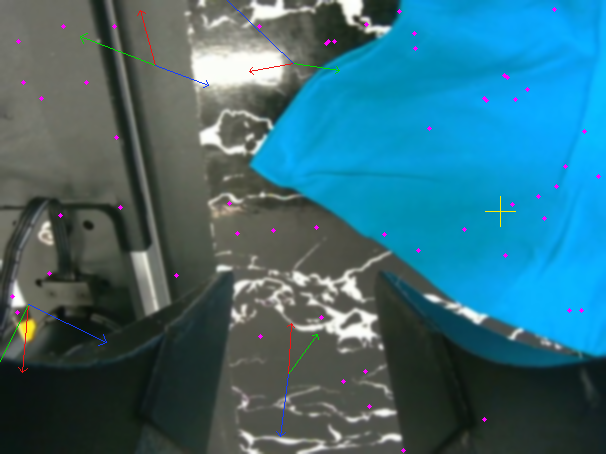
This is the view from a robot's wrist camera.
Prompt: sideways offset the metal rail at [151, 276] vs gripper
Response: With respect to the gripper tips, the lateral displacement of the metal rail at [151, 276] is 0.099 metres to the left.

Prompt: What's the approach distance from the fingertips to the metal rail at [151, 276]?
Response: The forward offset of the metal rail at [151, 276] from the gripper's fingertips along the gripper's axis is 0.051 metres.

